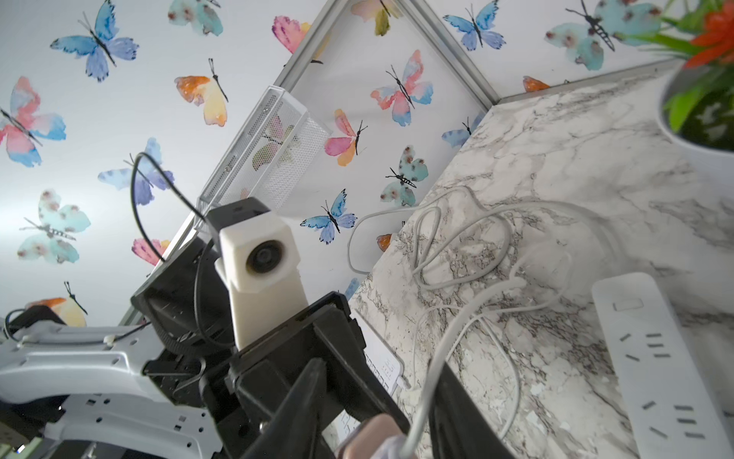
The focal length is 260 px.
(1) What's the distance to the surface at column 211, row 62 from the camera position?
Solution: Around 527 mm
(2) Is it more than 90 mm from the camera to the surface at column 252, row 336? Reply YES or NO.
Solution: YES
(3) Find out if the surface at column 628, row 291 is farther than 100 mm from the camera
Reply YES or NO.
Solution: YES
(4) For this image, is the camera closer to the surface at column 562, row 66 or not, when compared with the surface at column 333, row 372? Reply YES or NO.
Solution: NO
